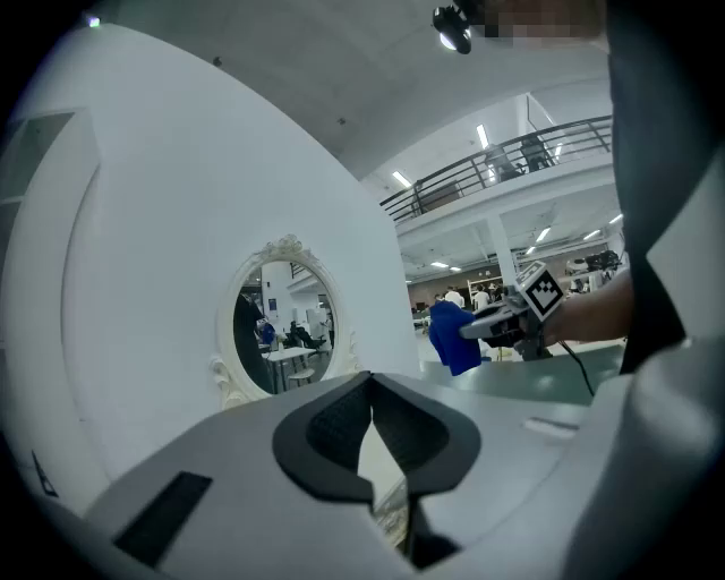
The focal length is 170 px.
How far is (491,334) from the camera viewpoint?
252 mm

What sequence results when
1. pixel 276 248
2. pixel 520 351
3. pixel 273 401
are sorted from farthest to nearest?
pixel 276 248 > pixel 520 351 > pixel 273 401

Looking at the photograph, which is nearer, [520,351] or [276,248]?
[520,351]

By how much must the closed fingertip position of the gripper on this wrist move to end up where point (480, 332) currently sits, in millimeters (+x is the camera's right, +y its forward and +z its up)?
(194, 154, -20)

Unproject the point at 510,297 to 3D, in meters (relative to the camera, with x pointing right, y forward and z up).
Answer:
(0.262, 0.256, -0.012)

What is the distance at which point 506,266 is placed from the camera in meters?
2.263

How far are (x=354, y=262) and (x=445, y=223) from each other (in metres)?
2.707

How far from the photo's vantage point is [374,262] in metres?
1.145

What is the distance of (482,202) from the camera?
2.379 meters

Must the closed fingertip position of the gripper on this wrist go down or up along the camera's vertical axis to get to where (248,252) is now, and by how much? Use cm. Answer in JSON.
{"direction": "up", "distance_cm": 19.8}

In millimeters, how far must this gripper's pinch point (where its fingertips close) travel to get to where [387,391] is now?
25

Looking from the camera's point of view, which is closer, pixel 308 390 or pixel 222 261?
pixel 308 390

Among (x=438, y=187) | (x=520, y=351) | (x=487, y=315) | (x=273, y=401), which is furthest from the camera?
(x=438, y=187)

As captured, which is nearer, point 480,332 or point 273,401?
point 273,401

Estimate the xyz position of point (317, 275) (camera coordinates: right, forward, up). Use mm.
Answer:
(-224, 782, 70)

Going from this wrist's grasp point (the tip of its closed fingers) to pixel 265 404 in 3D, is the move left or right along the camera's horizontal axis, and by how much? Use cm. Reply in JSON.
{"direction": "left", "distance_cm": 5.4}

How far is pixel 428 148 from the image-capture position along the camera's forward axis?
3262mm

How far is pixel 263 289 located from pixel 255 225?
25.7cm

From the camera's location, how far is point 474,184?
2593mm

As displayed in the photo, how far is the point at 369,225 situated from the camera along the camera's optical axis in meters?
1.197

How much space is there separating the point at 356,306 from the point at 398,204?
3.559 meters

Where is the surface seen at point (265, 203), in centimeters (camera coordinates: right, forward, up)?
(-43.2, 63.2, 37.8)

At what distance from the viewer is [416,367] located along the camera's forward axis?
1.331 m

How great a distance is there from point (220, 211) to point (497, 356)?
3.940 m

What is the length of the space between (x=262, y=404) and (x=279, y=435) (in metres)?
0.024

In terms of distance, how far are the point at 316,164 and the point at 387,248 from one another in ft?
2.589

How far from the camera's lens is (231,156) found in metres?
0.521
